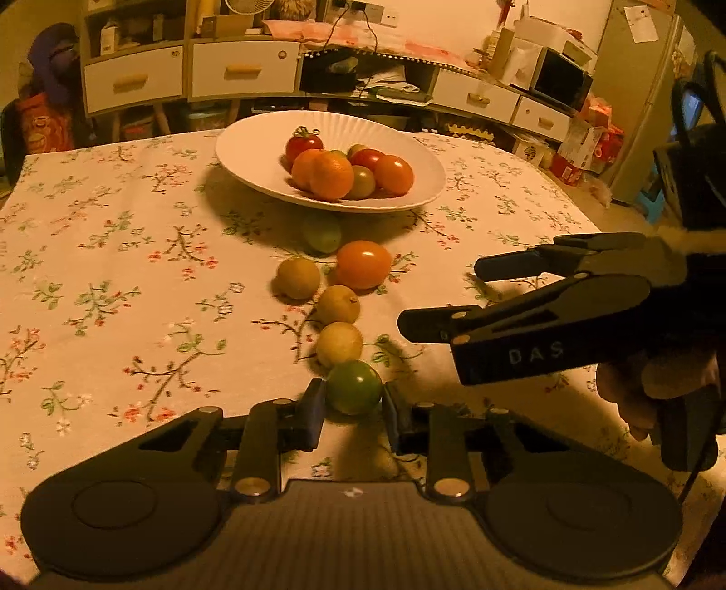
Q1. Depth comparison between the white plate located at (245,150) and the spot at pixel (562,60): which is farther?
A1. The spot at pixel (562,60)

Q2. Let me know the depth of the spot at pixel (591,247). Measure in meters.
A2. 0.166 m

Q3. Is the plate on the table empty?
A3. No, there are several small round fruits on it.

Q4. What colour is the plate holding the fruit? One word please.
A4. White

Q5. Given the small green tomato located at (354,391) and the orange tomato located at (363,264), return the one closer to the camera.
A5. The small green tomato

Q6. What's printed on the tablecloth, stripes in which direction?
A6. Not stripes, it's a floral print.

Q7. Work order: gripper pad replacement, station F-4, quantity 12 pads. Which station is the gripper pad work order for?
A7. The work order is for station F-4.

Q8. Say how far the white plate located at (245,150) is from the spot at pixel (132,69). Measure in meters.
A8. 0.987 m

